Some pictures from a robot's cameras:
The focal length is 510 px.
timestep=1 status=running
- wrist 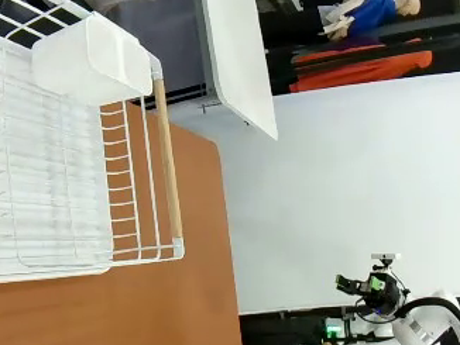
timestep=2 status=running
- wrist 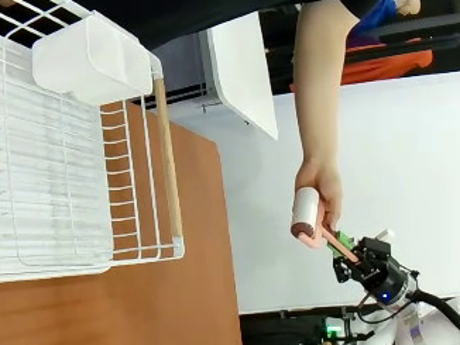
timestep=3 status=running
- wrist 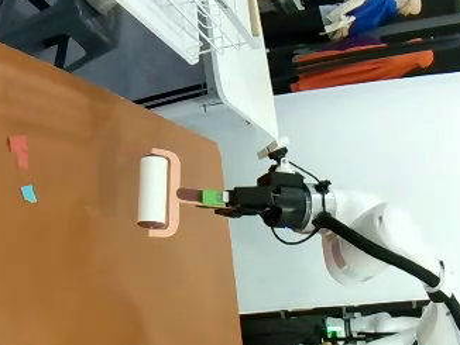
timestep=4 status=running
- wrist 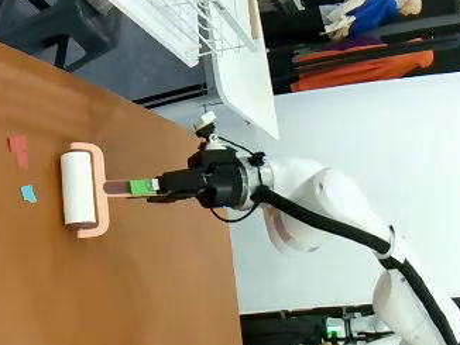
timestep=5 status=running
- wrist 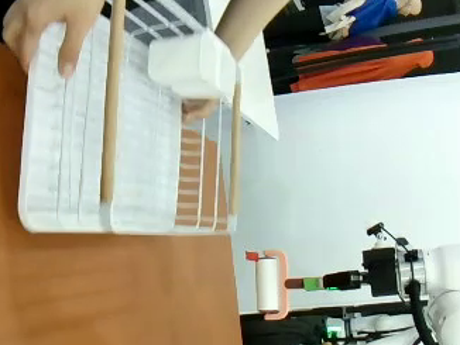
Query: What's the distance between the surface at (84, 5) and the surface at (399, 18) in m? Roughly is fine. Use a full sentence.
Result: The actual distance between the surface at (84, 5) and the surface at (399, 18) is close to 3.3 m.
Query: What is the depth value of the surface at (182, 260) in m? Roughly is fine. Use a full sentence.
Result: Along the camera's viewing axis, the surface at (182, 260) is 1.0 m out.
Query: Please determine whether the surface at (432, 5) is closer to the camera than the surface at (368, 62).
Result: Nope.
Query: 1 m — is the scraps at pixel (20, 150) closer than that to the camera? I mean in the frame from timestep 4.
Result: Yep.
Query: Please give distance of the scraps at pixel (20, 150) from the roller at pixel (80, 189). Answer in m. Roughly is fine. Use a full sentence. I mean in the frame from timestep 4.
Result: Measured point to point, the scraps at pixel (20, 150) and the roller at pixel (80, 189) are 0.1 m apart.
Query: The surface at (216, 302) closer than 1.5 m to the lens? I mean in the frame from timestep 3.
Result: Yep.
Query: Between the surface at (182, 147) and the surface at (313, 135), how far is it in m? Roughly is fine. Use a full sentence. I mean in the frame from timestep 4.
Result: Measured in 3D, the distance from the surface at (313, 135) to the surface at (182, 147) is 1.0 m.
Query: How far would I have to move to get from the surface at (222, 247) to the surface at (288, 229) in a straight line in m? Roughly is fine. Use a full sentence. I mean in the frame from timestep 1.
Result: The 3D distance between the surface at (222, 247) and the surface at (288, 229) comes to 0.8 m.
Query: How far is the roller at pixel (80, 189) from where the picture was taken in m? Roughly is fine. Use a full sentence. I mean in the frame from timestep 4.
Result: The roller at pixel (80, 189) is at a depth of 0.7 m.
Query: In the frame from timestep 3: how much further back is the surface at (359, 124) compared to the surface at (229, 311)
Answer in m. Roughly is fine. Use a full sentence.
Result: The surface at (359, 124) sits deeper in the scene than the surface at (229, 311), by 0.8 m.
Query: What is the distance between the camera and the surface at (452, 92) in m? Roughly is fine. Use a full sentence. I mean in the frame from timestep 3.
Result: The range from the camera to the surface at (452, 92) is 1.9 m.
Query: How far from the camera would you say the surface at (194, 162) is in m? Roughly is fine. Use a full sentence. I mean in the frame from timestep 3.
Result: The range from the camera to the surface at (194, 162) is 1.1 m.
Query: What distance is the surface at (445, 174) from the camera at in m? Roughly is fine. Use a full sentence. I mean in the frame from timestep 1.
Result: Relative to the camera, the surface at (445, 174) sits at a depth of 1.8 m.
